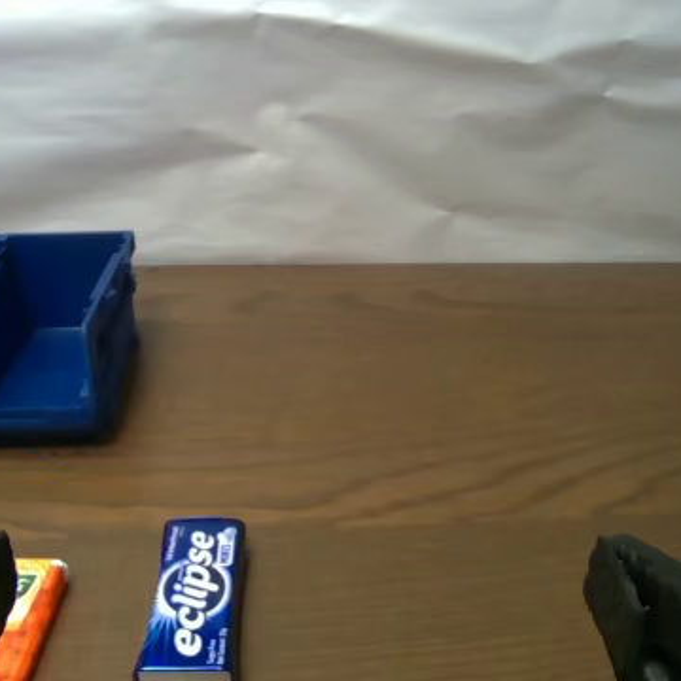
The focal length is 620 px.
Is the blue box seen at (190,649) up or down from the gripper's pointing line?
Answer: Down.
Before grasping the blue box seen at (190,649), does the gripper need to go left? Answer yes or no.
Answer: Yes.
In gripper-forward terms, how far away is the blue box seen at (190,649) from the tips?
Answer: 0.084 meters.
